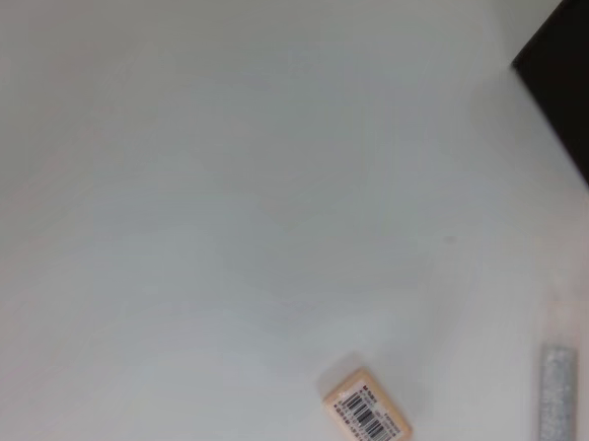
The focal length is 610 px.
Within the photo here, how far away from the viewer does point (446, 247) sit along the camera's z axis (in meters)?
0.269

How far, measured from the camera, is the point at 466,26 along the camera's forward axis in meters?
0.289

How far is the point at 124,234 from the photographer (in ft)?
0.888

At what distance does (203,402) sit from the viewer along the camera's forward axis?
0.258m

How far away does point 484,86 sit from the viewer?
0.283 meters

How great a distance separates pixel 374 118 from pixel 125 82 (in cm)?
11.6

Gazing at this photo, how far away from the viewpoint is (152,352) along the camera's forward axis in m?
0.261

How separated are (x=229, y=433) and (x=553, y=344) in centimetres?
14.0

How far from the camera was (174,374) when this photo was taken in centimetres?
26.0

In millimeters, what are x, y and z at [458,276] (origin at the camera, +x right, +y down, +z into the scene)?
(71, 24, 267)

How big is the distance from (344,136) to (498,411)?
0.441ft

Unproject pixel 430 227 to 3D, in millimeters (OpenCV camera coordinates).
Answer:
(60, 3, 271)

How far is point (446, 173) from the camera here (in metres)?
0.275

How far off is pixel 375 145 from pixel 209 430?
143 millimetres

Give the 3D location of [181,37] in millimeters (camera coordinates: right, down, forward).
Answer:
(-52, -86, 288)

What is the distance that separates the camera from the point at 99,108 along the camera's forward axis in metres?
0.282

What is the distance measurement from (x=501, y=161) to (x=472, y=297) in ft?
0.205

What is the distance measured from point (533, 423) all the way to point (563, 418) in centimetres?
1.2
